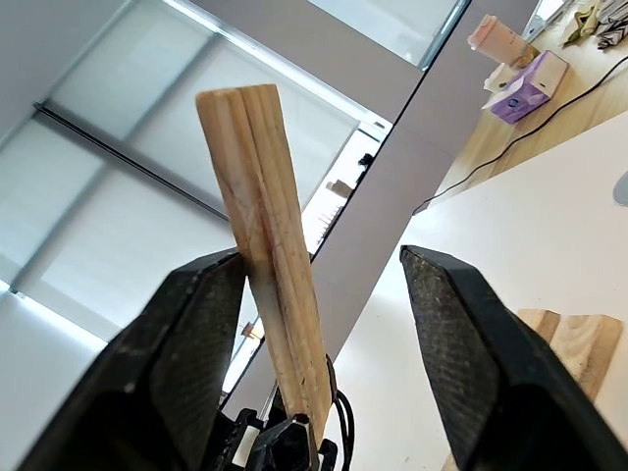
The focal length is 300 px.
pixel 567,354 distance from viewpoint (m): 0.266
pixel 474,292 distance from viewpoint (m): 0.065
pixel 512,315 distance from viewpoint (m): 0.060
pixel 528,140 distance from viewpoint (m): 0.612
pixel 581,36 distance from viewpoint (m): 0.612
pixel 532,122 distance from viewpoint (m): 0.638
